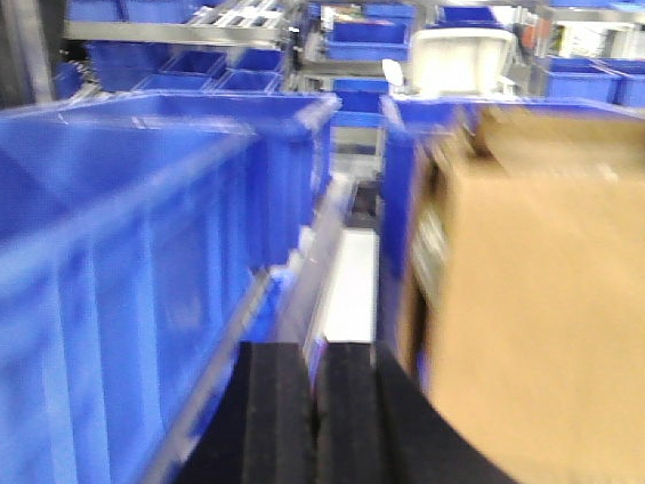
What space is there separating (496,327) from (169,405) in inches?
8.80

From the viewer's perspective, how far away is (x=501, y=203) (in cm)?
26.1

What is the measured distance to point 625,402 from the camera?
0.906 feet

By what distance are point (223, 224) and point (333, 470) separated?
40.9 centimetres

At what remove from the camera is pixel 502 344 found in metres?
0.281

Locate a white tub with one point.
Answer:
(460,57)

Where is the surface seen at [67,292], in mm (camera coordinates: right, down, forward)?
(-106, 21, 233)

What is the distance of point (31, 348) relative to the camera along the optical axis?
218 millimetres

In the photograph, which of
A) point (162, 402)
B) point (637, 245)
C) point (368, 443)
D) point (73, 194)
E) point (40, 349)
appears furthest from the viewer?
point (73, 194)

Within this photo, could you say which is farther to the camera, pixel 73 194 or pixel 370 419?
pixel 73 194

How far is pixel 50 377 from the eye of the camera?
0.234 metres

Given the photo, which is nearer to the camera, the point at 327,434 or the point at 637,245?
the point at 327,434

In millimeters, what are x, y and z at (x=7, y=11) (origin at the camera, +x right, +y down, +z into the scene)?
(-459, -336, 812)

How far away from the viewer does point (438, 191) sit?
278 millimetres

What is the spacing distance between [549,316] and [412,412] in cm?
19.6

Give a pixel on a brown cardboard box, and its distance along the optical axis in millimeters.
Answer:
(553, 316), 271 millimeters

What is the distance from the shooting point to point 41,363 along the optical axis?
22.6 centimetres

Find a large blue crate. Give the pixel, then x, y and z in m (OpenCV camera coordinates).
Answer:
(96, 271), at (-0.103, 0.013, 0.256)

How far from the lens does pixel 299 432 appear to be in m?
0.088

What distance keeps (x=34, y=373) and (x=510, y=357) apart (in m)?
0.214
